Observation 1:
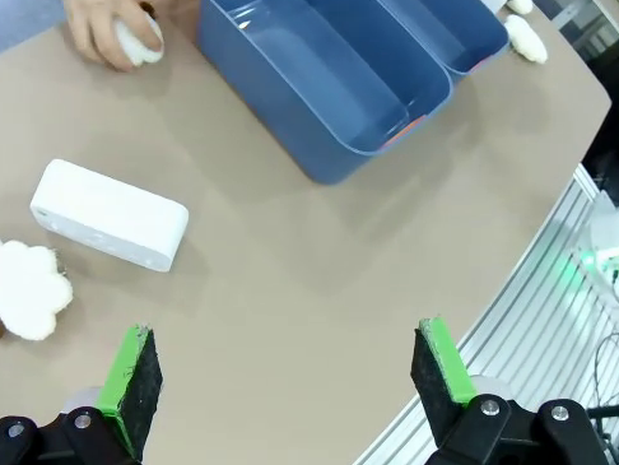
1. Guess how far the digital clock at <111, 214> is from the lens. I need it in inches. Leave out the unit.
14.0
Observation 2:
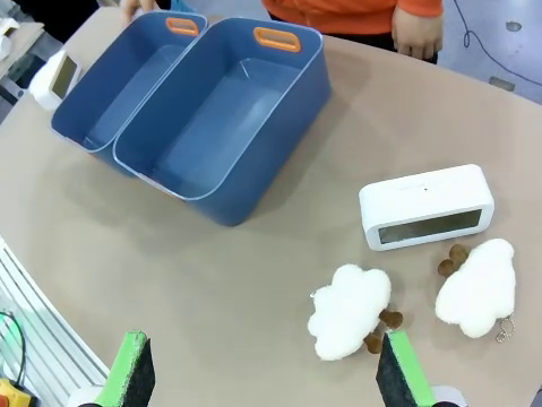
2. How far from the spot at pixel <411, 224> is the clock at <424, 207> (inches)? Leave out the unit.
1.5
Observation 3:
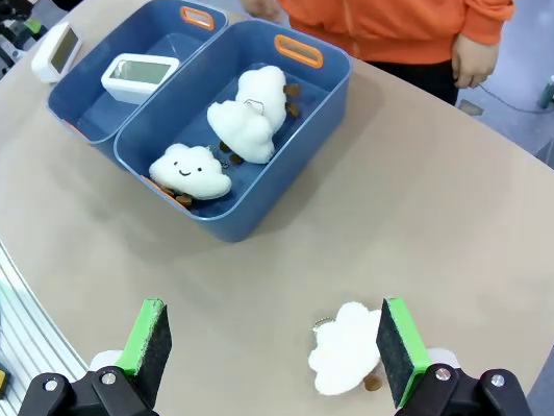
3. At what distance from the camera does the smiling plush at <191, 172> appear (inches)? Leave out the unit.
17.7
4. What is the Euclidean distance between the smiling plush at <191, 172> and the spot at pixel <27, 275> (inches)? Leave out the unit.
12.8
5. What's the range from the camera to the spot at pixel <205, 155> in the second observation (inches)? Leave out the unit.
23.0
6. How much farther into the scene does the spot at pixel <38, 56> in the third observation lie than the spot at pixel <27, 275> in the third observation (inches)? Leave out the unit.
4.8
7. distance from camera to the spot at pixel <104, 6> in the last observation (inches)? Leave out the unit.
30.2
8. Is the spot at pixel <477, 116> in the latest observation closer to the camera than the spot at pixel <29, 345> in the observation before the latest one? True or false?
false
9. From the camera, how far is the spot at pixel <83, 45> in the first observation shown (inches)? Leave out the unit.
16.5
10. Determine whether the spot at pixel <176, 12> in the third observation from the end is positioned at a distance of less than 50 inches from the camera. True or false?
true
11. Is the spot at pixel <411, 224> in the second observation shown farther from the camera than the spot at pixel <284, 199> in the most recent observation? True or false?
false
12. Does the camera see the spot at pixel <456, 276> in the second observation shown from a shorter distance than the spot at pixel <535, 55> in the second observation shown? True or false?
true
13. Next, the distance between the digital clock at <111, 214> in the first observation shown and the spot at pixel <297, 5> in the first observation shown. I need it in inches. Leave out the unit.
16.0
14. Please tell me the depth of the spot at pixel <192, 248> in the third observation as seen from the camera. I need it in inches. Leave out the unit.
18.6
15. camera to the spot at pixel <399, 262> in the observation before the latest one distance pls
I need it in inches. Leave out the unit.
17.1
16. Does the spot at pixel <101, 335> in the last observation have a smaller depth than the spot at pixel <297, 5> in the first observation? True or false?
true
